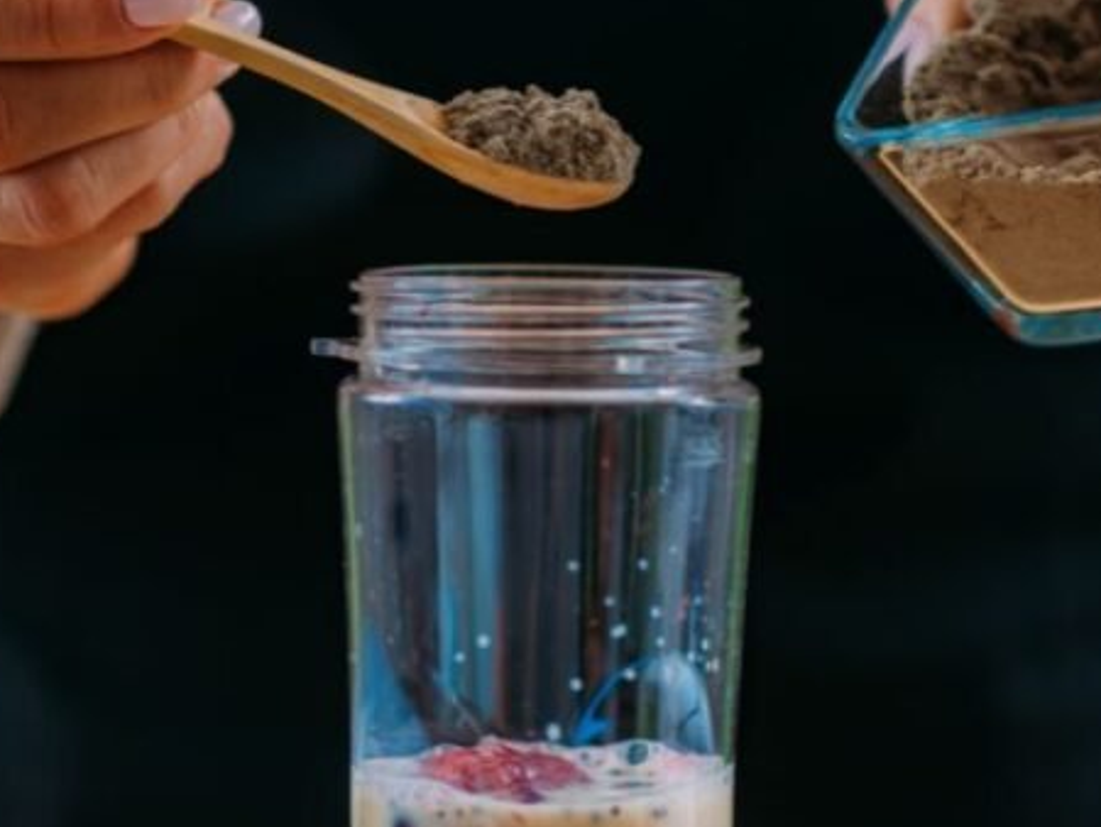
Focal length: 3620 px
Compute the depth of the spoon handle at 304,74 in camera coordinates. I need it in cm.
The spoon handle at 304,74 sits about 64.5 centimetres away.
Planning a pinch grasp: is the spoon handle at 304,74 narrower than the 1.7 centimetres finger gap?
yep
